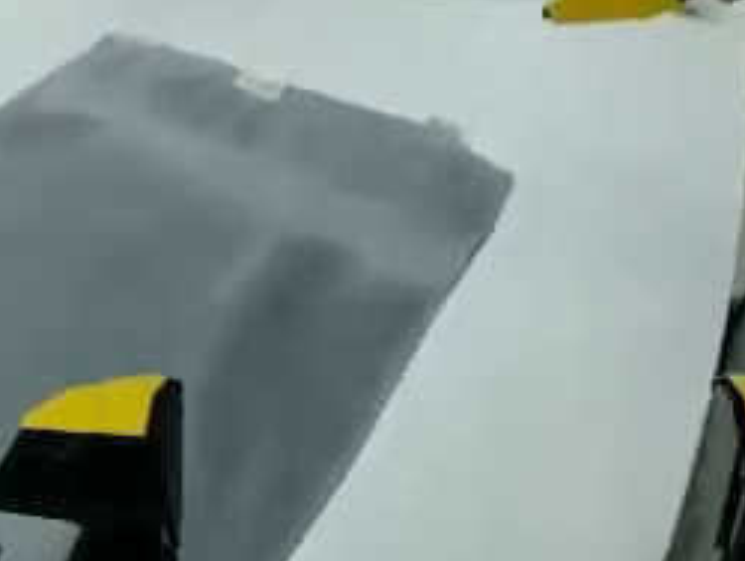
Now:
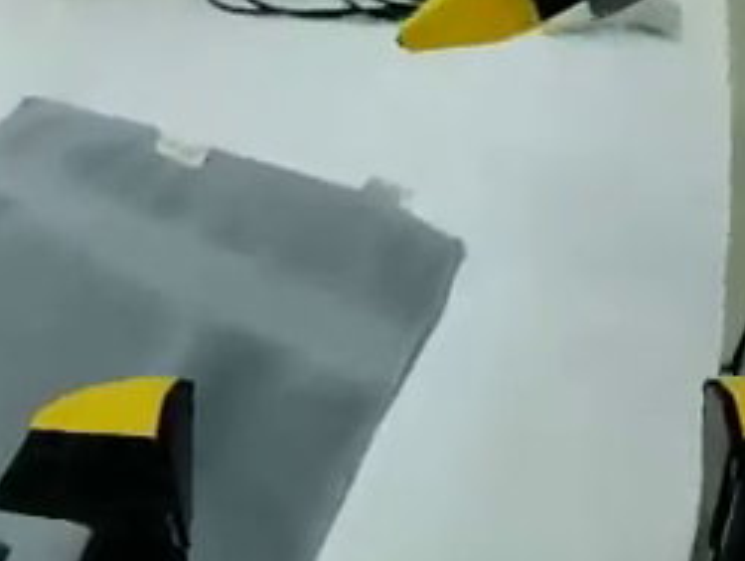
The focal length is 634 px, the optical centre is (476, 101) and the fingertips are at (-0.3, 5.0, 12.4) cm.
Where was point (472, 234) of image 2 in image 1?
[521, 169]
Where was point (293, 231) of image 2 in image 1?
[360, 159]
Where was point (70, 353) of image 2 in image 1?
[145, 262]
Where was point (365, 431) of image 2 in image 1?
[417, 329]
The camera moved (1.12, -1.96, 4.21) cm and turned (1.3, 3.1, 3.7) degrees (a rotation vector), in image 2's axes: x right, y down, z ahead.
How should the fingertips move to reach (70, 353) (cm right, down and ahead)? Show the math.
Same point in image 1: (145, 262)
Lens distortion: too large to triangulate
Estimated depth ≈ 22.2 cm
Right of the camera ≈ -18.0 cm
Down from the camera ≈ 11.2 cm
Offset = (right, down, depth) - fingertips = (-18.0, 11.2, 22.2) - (-0.3, 5.0, 12.4) = (-17.7, 6.2, 9.8) cm
Is that point where the fingertips would close? no
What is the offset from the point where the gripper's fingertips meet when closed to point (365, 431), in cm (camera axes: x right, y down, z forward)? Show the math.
Same point in image 1: (417, 329)
Lens distortion: too large to triangulate
Estimated depth ≈ 21.7 cm
Right of the camera ≈ -4.3 cm
Down from the camera ≈ 12.6 cm
Offset = (right, down, depth) - fingertips = (-4.3, 12.6, 21.7) - (-0.3, 5.0, 12.4) = (-4.0, 7.6, 9.3) cm
Is that point where the fingertips would close? no
